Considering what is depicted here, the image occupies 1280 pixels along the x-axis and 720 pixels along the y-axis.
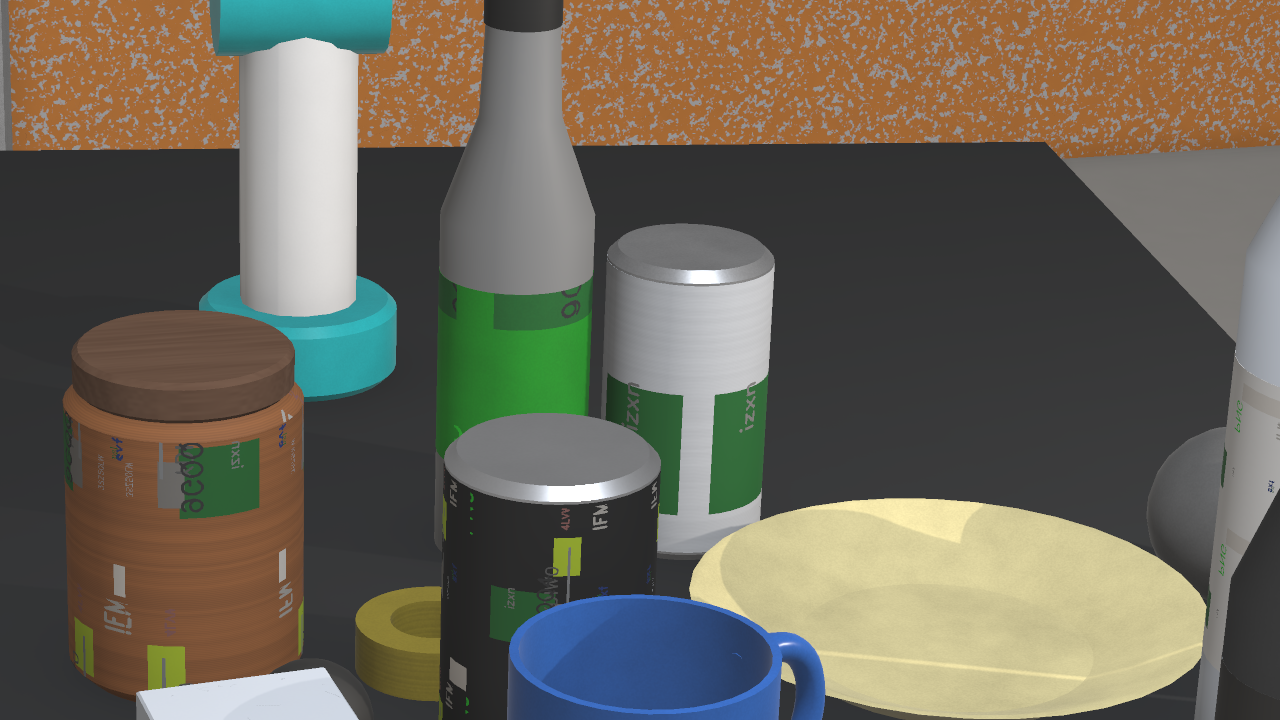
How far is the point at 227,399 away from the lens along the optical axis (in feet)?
3.63

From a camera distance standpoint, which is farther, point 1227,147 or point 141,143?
point 1227,147

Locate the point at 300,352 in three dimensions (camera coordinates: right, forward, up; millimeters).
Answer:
(-149, 1416, 3)

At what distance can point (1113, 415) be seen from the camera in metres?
1.45

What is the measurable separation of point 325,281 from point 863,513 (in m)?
0.29

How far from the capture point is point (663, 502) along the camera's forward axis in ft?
4.17

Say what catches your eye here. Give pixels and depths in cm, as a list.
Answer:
- jar (183, 501): 111.2 cm

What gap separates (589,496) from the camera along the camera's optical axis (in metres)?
1.07

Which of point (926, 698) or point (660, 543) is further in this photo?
point (660, 543)

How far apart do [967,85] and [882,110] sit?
0.12 meters

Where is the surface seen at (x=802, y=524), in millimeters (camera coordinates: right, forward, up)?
(64, 1272, -65)

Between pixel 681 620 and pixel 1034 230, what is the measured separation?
0.70m

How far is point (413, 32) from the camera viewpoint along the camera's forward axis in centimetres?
376.6

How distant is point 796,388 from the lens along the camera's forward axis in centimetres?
146.8

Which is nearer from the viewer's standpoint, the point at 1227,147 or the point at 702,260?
the point at 702,260

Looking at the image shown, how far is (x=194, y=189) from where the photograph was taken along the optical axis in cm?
170.9

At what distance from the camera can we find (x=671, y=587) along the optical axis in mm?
1259

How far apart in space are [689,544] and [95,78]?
2.50 m
